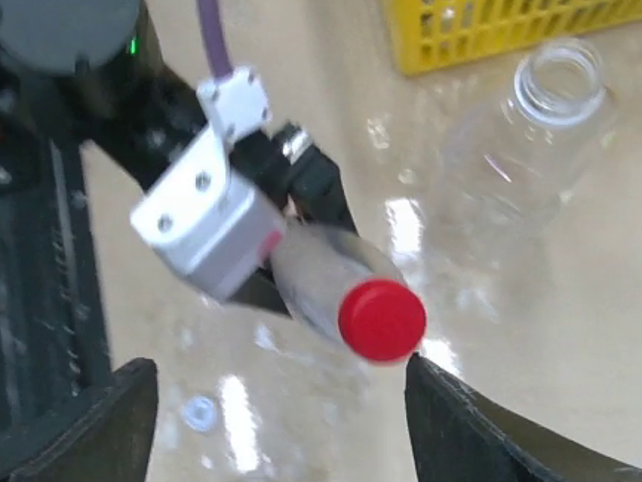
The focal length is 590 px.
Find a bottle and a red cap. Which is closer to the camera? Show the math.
Bottle: pixel (340, 286), depth ≈ 23.4 cm
Red cap: pixel (383, 319), depth ≈ 21.2 cm
Depths: 21.2 < 23.4
Answer: red cap
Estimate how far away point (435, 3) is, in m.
0.401
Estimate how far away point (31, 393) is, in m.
0.527
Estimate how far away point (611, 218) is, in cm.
47.4
